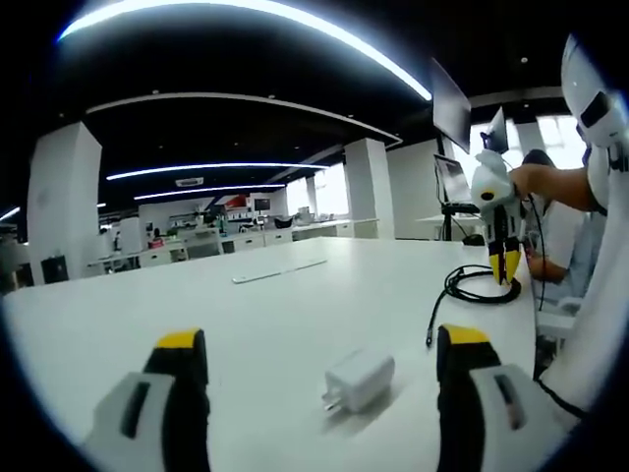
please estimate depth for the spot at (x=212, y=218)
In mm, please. 5651
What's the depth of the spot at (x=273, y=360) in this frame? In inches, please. 7.5
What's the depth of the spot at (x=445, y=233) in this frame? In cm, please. 91.6
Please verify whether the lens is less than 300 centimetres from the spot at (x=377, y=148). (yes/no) no
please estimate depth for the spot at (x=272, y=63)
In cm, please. 176.9
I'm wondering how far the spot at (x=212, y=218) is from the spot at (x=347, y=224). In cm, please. 430.5
